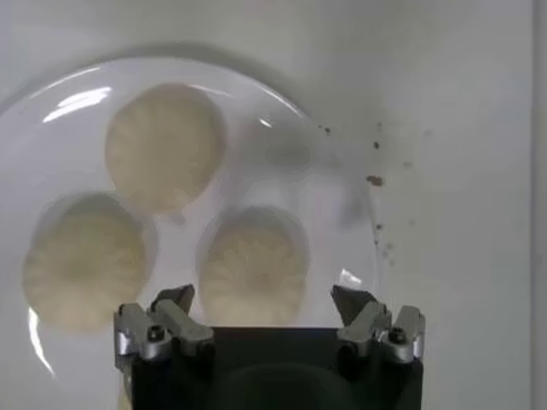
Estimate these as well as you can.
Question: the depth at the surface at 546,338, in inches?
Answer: 12.9 in

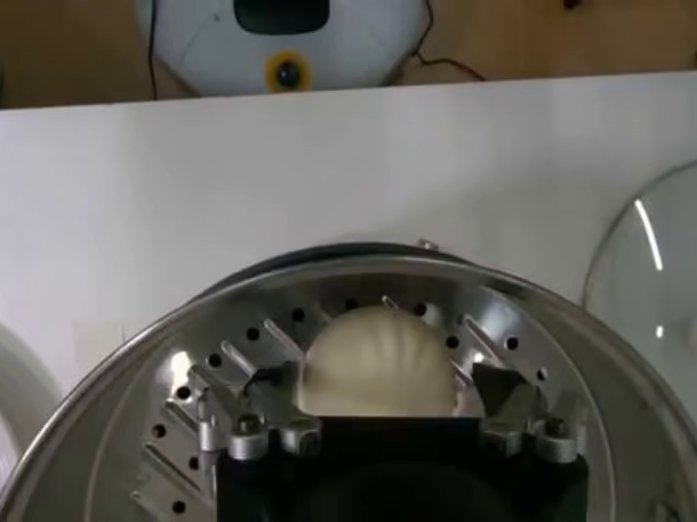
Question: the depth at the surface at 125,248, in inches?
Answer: 14.6 in

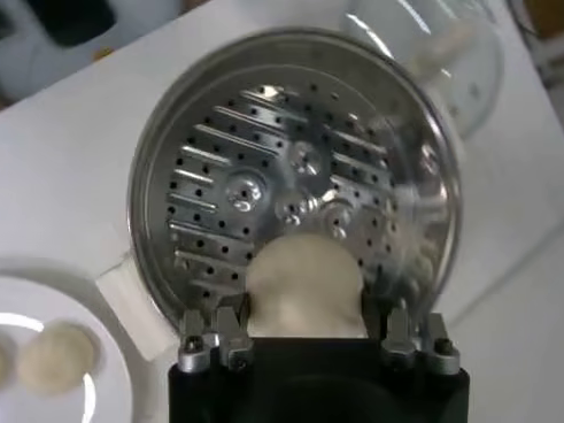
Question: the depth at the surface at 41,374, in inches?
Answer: 17.7 in

